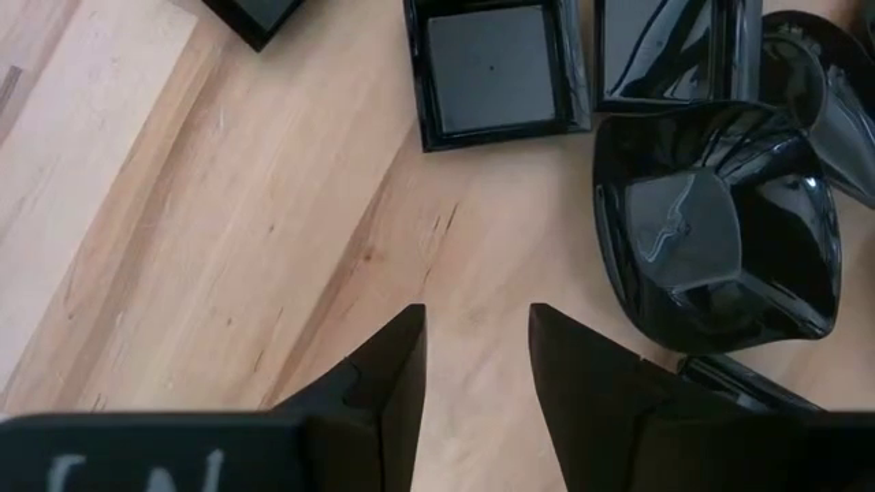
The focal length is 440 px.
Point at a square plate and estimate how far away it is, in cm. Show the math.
Location: (496, 49)
Edges: (415, 76), (583, 54)
Size in the image = sqrt((583 - 415)^2 + (76 - 54)^2) = 169 px
Physical size: about 6.4 cm
Distance = focal length * physical size / size in the image = 440 * 6.4 / 169 = 16.7 cm
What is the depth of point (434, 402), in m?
0.18
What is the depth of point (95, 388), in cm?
17.7
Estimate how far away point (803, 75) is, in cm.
16.8
